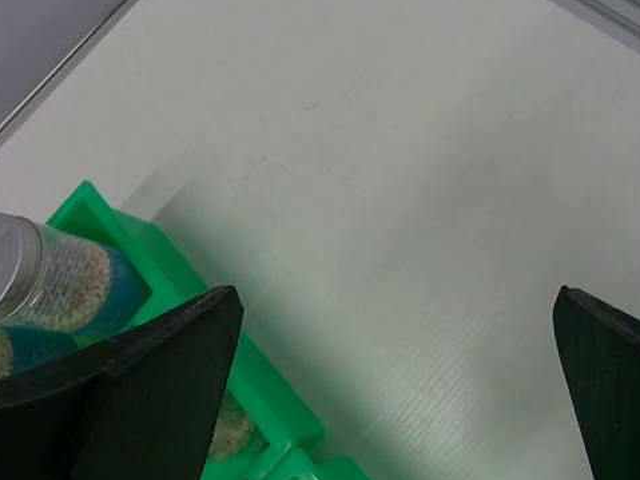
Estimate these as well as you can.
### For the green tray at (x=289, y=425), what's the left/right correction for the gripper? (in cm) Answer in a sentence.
The left-right offset of the green tray at (x=289, y=425) with respect to the end effector is 5.8 cm left.

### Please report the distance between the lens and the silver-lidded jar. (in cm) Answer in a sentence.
From the viewpoint of this photo, the silver-lidded jar is 27.8 cm away.

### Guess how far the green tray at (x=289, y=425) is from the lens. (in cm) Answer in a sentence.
The green tray at (x=289, y=425) has a depth from the camera of 29.1 cm.

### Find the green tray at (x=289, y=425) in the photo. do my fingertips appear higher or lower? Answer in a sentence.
The fingertips are higher in the photo.

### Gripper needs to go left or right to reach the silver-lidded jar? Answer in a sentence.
The side of the gripper that the silver-lidded jar is on is the left.

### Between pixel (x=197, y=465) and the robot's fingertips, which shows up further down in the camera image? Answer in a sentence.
In the camera image, pixel (x=197, y=465) appears further down.

